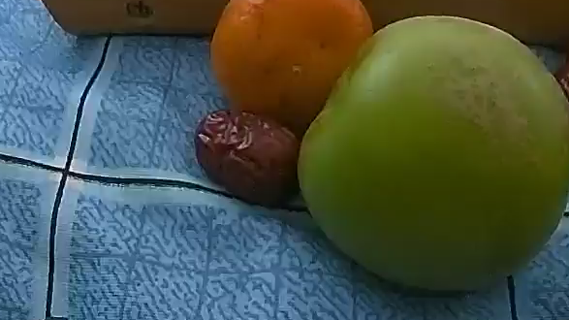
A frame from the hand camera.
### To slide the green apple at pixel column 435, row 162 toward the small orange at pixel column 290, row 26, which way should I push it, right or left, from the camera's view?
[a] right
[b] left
[b]

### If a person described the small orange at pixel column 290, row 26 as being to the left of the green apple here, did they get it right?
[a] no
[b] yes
[b]

